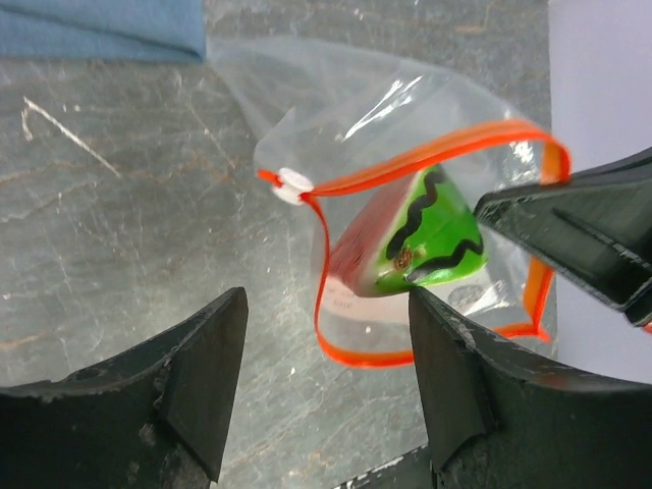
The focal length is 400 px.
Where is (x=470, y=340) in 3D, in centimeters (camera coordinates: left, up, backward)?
(-3.2, -2.3, -9.3)

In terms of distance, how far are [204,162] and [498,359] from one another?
11.26 inches

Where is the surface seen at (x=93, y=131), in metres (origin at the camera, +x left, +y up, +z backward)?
(0.164, 0.077, -0.269)

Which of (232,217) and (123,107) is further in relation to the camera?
(232,217)

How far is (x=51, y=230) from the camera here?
0.25 m

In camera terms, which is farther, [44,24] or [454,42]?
[454,42]

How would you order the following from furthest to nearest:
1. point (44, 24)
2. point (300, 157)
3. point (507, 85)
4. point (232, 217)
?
point (507, 85), point (300, 157), point (232, 217), point (44, 24)

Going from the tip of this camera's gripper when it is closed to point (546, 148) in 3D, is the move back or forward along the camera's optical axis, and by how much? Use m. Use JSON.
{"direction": "forward", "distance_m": 0.037}

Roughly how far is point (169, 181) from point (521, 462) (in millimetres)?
293

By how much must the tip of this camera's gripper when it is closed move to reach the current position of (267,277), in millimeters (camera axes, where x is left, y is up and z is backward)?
(55, -11, -201)

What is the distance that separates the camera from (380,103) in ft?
1.45

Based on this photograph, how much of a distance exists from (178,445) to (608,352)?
0.80 metres

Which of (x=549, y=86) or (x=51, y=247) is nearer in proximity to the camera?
(x=51, y=247)

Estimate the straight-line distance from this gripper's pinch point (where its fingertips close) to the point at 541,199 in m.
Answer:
0.12

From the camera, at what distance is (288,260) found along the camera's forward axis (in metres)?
0.36

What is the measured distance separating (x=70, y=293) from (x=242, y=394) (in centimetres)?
15.4

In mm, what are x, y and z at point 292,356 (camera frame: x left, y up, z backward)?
(36, -103, -364)

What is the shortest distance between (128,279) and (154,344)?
21.5cm

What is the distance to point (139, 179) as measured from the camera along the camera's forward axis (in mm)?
287

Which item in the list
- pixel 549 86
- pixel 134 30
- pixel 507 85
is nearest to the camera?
pixel 134 30

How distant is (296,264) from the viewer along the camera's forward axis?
369 mm

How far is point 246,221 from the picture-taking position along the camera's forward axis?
0.34 meters

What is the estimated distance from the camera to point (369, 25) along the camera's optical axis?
435 millimetres

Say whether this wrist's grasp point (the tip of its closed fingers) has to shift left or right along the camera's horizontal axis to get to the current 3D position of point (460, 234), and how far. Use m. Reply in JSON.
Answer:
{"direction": "right", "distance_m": 0.060}

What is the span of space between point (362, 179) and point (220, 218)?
0.17 m

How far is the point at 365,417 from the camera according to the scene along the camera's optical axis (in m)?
0.42

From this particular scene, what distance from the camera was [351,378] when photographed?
0.41m
